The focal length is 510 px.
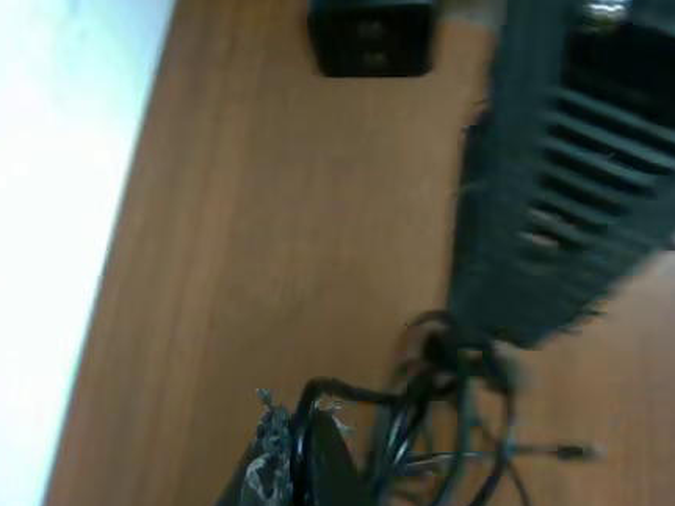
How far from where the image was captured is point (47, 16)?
472 mm

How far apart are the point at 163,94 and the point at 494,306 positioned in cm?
59.7

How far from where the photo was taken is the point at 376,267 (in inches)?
18.52

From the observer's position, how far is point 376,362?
1.460ft

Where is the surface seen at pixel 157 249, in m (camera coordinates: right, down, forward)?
(-0.197, -0.003, 0.544)

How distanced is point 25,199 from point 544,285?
494 millimetres

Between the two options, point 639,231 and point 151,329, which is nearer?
point 639,231

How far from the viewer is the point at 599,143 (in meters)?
0.10

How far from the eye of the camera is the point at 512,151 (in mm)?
99

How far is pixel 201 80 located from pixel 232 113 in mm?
70

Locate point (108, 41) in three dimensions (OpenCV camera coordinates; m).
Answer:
(-0.254, -0.234, 0.548)

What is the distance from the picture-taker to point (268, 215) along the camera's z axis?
518mm

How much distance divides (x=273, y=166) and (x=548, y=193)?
45.6 centimetres

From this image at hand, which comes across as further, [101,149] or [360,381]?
[101,149]

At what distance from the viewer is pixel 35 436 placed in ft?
1.59

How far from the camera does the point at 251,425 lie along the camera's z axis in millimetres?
459

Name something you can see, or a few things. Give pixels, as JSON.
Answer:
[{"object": "cables", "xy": [433, 437]}]
